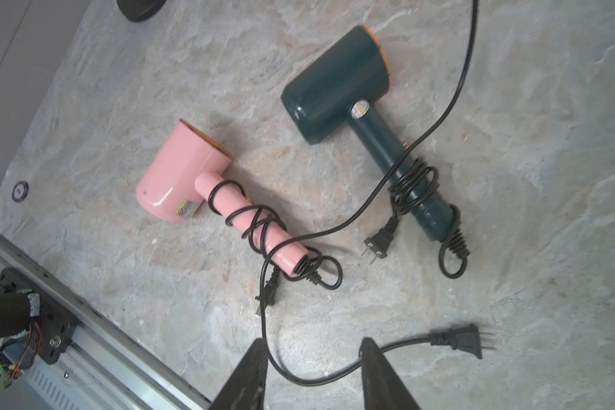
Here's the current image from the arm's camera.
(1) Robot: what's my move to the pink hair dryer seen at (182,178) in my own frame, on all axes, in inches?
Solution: Left: 6.4 inches / up: 0.0 inches / forward: 8.3 inches.
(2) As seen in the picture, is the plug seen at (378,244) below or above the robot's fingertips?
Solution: Above.
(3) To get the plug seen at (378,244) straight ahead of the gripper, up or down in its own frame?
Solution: Down.
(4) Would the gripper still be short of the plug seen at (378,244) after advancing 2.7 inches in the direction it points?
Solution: Yes.
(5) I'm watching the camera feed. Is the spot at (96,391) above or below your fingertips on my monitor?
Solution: Below.
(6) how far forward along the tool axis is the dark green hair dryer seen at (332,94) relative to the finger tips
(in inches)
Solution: 8.5 inches.
